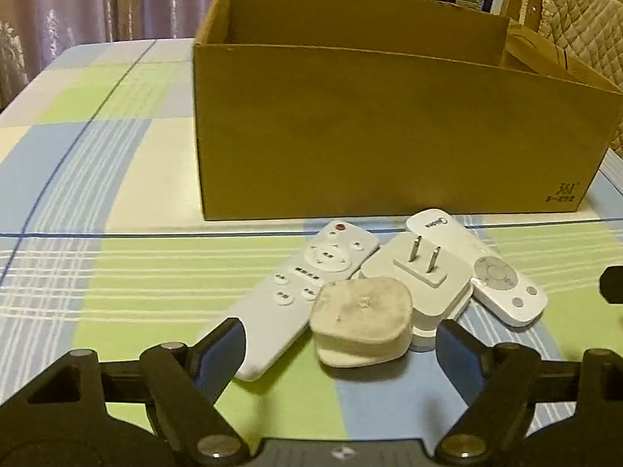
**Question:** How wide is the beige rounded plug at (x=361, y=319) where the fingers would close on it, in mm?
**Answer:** Roughly 50 millimetres.

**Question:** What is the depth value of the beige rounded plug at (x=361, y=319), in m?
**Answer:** The camera is 0.198 metres from the beige rounded plug at (x=361, y=319).

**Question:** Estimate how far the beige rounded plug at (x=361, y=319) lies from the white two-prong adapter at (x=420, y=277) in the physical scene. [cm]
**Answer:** It comes to 5.5 centimetres.

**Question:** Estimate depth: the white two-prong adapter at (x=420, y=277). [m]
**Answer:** Approximately 0.237 metres.

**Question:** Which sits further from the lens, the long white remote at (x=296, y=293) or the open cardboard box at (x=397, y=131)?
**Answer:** The open cardboard box is deeper.

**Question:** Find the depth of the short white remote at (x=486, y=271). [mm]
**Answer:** It's 270 millimetres away.

